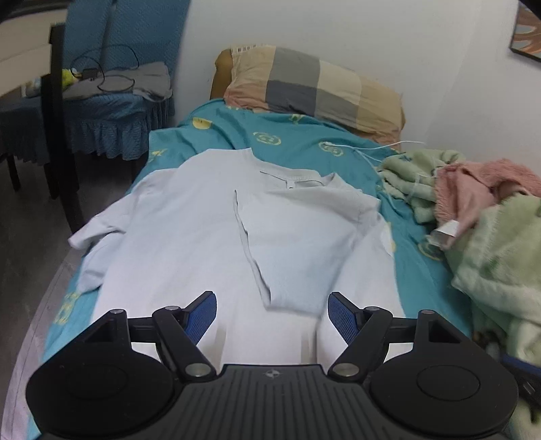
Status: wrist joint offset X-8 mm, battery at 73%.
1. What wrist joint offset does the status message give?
The wrist joint offset is given as X-8 mm.
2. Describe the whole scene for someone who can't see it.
A bed with a teal patterned sheet stands in a room with pale walls, with white clothing laid out across it and a striped pillow at the far end. Crumpled green and pink fabrics are heaped on the right, and something draped in blue cloth stands at the back left. Black gripper fingers reach in from the bottom of the picture.
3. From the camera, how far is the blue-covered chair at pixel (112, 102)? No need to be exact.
approximately 0.61 m
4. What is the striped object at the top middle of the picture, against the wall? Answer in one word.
Pillow
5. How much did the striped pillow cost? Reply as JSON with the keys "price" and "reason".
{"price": null, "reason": "The photo doesn't show what the pillow cost."}
